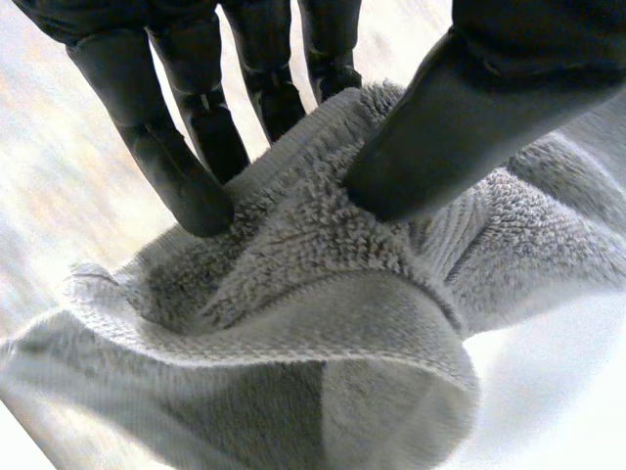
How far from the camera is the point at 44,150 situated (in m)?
0.539

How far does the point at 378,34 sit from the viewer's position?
0.667 metres

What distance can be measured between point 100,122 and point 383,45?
1.576 ft

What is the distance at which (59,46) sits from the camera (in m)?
0.542

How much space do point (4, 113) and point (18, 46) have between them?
9.4 cm

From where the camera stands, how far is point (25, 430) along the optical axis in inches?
20.98

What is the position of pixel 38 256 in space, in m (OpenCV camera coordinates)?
(-0.389, 0.025, 0.538)

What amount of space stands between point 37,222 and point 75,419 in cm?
28.9

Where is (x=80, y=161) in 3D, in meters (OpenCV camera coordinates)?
(-0.336, -0.111, 0.549)

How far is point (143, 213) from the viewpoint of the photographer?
22.49 inches

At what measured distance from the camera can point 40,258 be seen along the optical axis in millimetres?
538

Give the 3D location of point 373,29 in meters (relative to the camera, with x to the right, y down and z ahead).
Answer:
(0.103, -0.363, 0.664)

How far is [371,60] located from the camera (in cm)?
66.4

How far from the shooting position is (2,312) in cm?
52.8

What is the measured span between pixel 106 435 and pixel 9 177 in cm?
39.4

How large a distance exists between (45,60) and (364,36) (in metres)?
0.491

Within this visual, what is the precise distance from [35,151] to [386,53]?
575 millimetres

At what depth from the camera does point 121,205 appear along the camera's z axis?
0.564 metres
